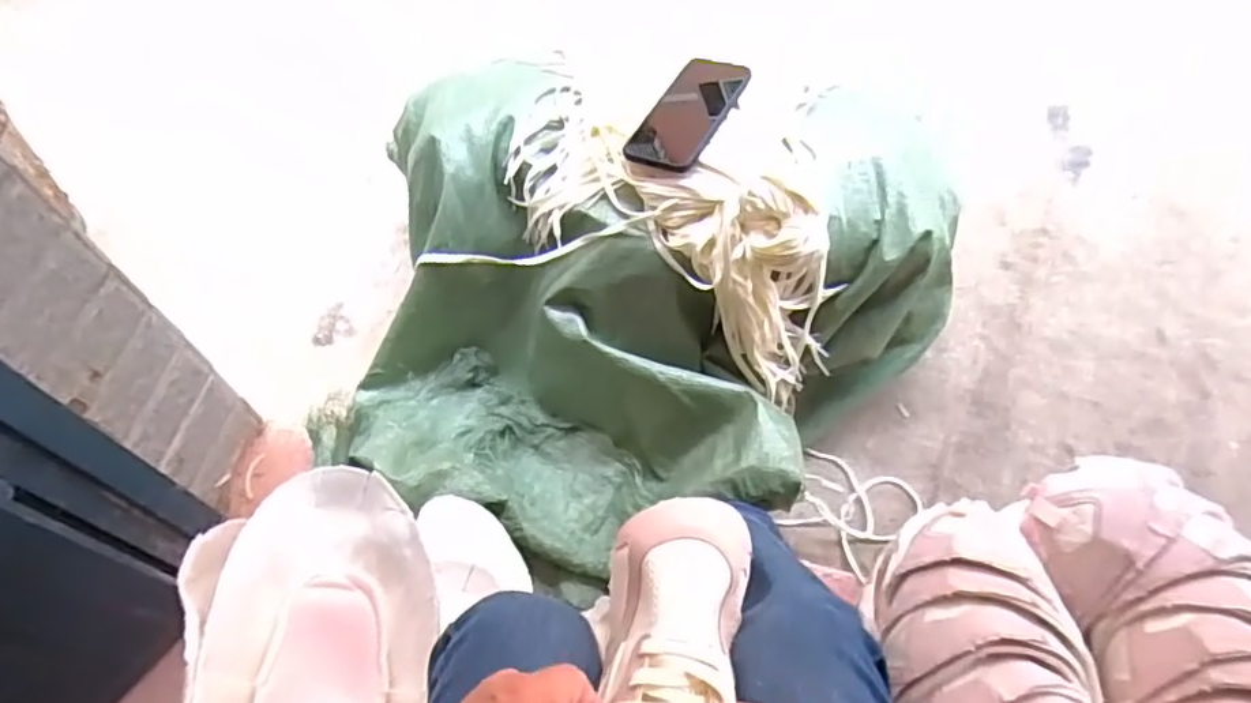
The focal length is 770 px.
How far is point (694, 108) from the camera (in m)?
0.836
